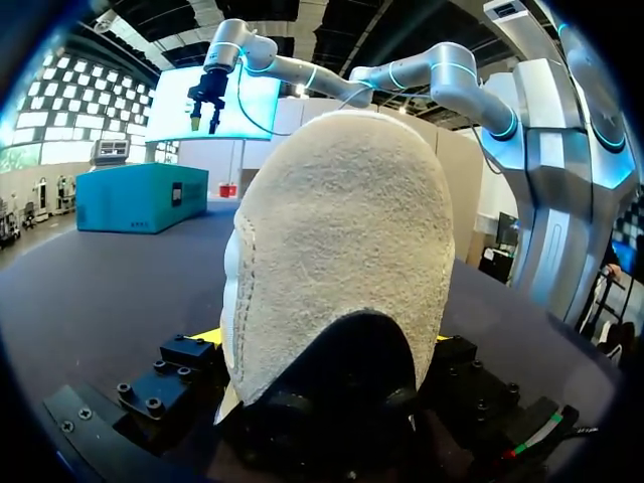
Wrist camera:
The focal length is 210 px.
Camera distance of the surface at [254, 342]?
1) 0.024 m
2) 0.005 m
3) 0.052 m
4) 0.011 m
3
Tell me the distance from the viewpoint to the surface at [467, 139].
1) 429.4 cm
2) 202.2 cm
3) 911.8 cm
2
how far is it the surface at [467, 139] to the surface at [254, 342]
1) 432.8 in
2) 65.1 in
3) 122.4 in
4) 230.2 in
3
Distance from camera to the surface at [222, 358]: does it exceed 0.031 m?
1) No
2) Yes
2
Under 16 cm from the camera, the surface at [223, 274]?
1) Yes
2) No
2
